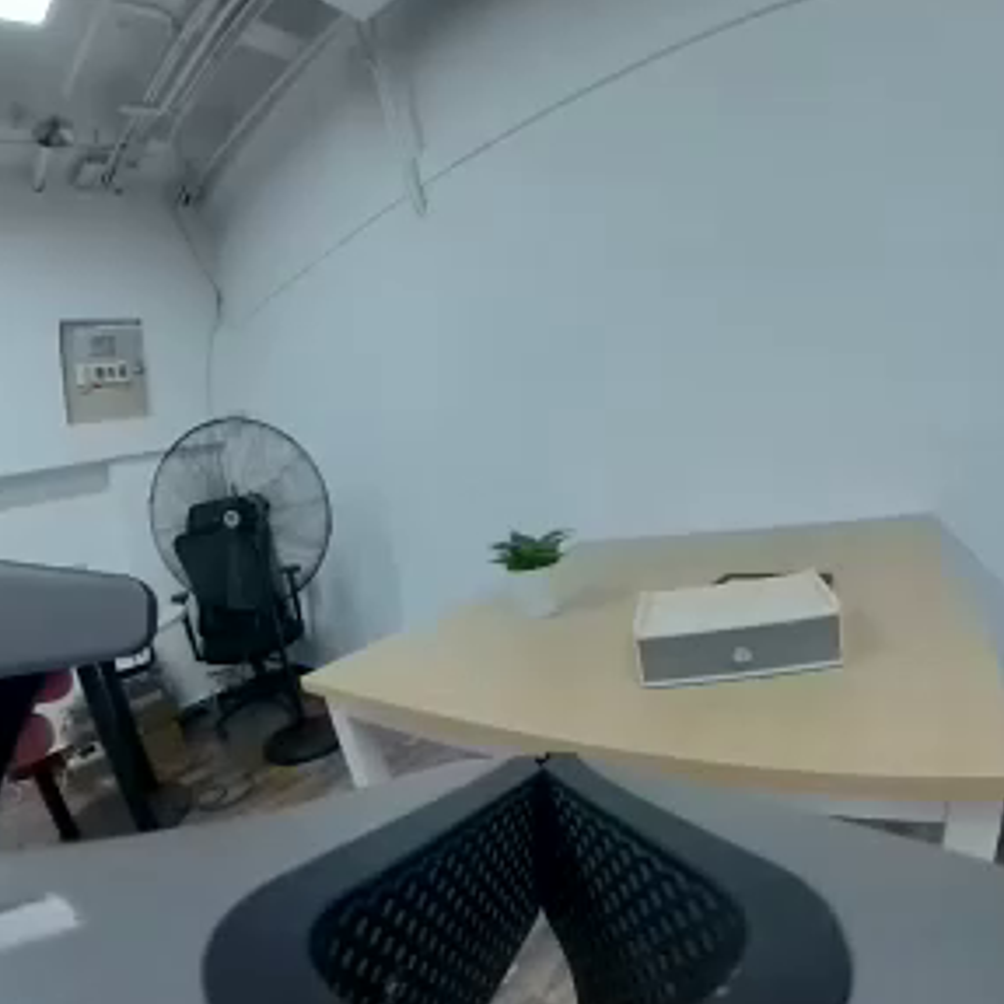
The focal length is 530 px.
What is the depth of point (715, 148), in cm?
122.6
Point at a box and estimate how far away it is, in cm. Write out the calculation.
Position in the image: (732, 631)
Edge pixels: (635, 640), (840, 617)
Size in pixels = √((840 − 635)² + (640 − 617)²) = 206 px
Real size ≈ 24.4 cm
Distance = focal length × real size ÷ size in pixels = 530 × 24.4 ÷ 206 = 62.8 cm
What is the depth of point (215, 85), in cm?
193.0
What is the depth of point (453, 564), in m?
2.00
